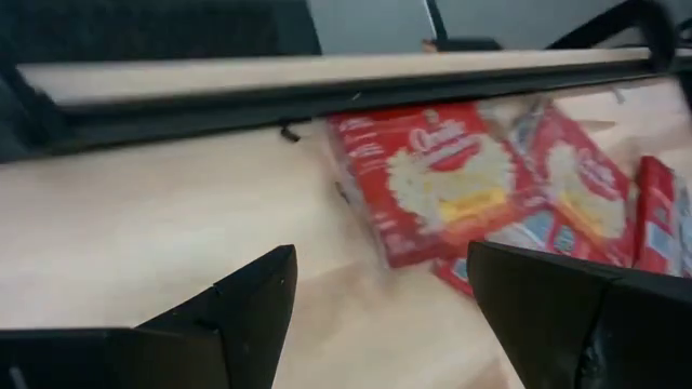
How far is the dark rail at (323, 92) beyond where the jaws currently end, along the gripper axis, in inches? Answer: ~6.1 inches
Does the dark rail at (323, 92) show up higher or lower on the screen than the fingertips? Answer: higher
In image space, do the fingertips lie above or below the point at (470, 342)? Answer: above
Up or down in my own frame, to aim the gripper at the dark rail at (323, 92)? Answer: up
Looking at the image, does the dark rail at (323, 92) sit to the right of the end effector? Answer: nope
